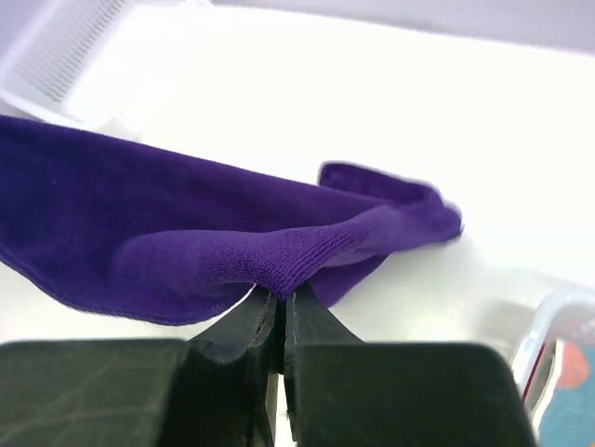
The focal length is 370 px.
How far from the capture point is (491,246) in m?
0.44

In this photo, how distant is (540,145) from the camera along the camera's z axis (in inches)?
18.50

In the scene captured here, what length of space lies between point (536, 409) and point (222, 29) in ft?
2.32

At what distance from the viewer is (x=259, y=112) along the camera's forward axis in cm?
57.7

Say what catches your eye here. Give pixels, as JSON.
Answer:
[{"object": "towel", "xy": [186, 233]}]

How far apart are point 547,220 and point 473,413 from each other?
0.50 meters

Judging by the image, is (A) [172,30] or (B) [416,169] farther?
(A) [172,30]

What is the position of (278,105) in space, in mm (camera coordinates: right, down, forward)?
(-33, -188, 574)

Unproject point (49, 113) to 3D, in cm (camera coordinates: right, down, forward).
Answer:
(-39.7, -18.0, 57.8)

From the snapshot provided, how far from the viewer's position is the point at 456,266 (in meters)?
0.44

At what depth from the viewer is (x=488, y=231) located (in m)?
0.45

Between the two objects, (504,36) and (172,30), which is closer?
(504,36)

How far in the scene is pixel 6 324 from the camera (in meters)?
0.54

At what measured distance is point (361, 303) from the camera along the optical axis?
1.479 ft

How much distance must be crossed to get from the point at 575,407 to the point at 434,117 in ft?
1.21

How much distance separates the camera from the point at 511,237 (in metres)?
0.44

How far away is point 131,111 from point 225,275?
1.791 feet
